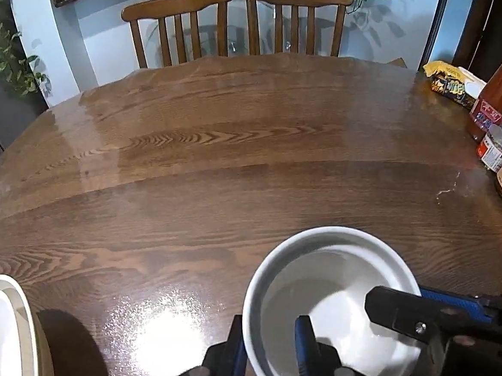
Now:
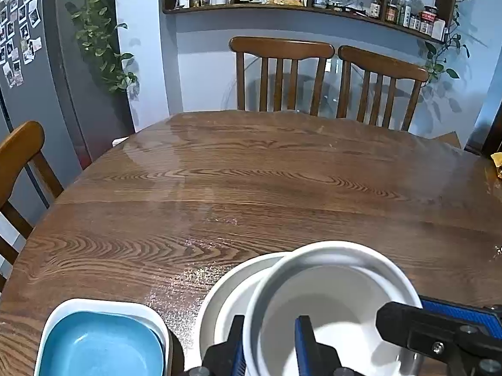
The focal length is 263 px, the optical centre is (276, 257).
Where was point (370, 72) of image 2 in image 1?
[281, 5]
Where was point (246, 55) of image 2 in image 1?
[141, 22]
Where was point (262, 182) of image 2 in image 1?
[63, 172]
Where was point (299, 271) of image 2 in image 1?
moved
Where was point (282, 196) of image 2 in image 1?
[71, 183]
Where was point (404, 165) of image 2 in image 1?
[258, 91]
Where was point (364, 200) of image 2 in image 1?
[159, 157]
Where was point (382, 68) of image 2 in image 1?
out of view
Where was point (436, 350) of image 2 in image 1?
on the gripper
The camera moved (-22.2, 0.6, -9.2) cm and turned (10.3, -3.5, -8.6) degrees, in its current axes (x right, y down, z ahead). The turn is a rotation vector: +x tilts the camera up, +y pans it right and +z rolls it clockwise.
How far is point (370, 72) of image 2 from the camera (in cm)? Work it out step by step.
Same point in image 1: (281, 5)
Lens distortion: too large to triangulate
Estimated depth: about 92.2 cm
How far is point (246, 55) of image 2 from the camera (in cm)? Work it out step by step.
Same point in image 1: (141, 22)
Lens distortion: too large to triangulate
Estimated depth: about 95.1 cm
